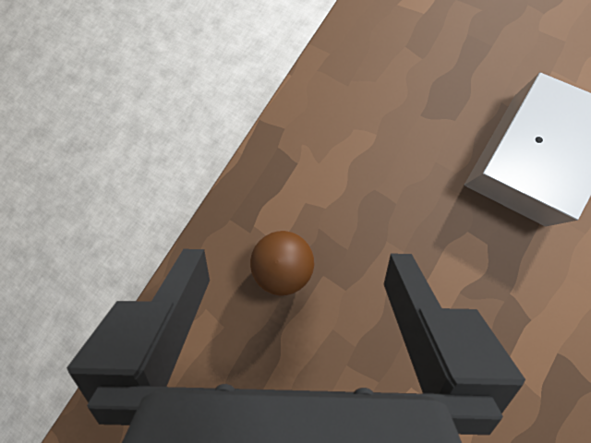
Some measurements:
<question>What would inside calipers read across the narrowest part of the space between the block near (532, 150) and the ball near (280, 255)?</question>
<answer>12.0cm</answer>
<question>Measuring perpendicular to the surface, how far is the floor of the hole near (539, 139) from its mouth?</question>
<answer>0.4cm</answer>
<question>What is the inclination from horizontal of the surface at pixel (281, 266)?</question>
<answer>10°</answer>
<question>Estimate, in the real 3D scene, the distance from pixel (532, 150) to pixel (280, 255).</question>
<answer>17.3cm</answer>
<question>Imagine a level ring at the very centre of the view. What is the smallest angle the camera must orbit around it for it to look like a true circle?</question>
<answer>12°</answer>
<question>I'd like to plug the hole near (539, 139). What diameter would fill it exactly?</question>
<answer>0.5cm</answer>
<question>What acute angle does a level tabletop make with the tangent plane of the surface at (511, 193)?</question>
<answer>89°</answer>
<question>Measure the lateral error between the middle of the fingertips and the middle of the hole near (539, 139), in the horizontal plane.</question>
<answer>17.0cm</answer>
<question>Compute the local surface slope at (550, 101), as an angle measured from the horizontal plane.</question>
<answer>0°</answer>
